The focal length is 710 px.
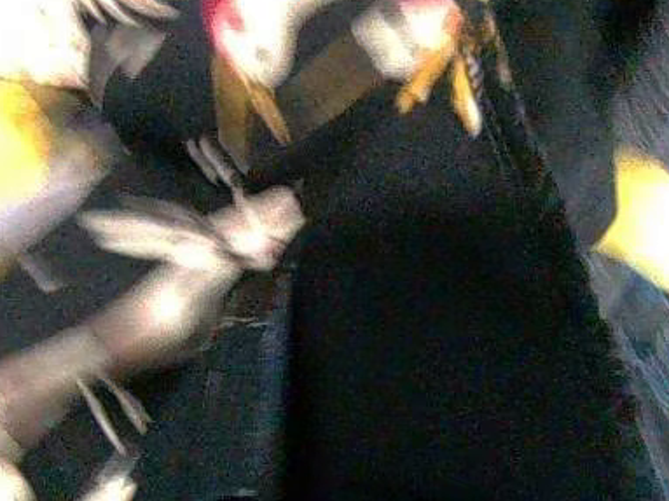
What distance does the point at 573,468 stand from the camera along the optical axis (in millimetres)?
71

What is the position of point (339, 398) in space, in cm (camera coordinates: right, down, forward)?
(0.1, 1.7, 8.4)

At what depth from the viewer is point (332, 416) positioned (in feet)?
0.27

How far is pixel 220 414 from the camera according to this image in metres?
0.08

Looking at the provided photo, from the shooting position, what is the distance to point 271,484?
7.4cm

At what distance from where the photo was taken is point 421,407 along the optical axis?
81mm

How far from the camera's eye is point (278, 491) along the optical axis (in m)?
0.07

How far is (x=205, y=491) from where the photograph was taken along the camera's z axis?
71 mm

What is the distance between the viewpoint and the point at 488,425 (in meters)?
0.08

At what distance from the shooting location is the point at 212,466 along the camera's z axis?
0.07 metres
